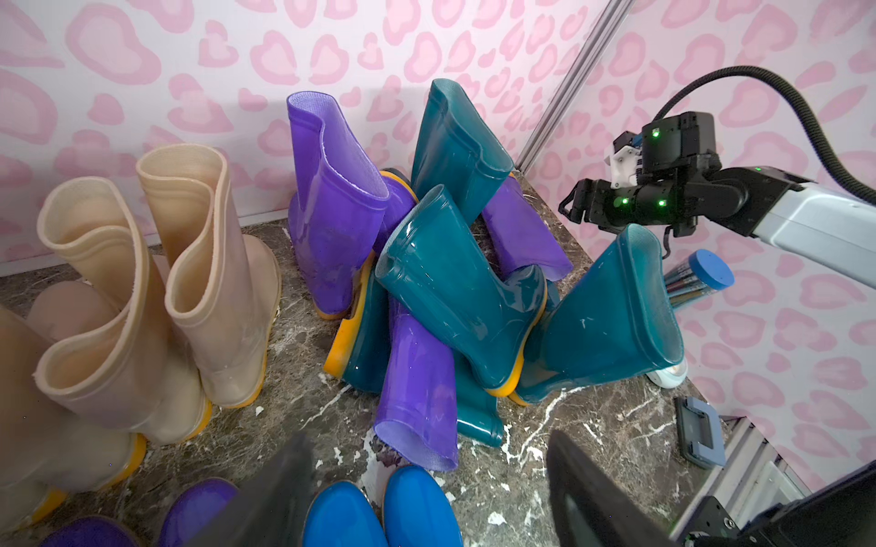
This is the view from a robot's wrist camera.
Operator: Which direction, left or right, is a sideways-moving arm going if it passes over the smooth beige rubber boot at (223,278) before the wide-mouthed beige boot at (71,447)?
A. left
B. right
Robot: A.
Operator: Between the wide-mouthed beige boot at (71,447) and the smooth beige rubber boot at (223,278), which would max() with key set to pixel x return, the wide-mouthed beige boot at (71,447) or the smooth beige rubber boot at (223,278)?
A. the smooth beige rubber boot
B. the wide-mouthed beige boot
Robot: A.
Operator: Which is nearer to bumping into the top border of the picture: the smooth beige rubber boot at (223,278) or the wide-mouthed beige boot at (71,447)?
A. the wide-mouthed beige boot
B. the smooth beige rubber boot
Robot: B.
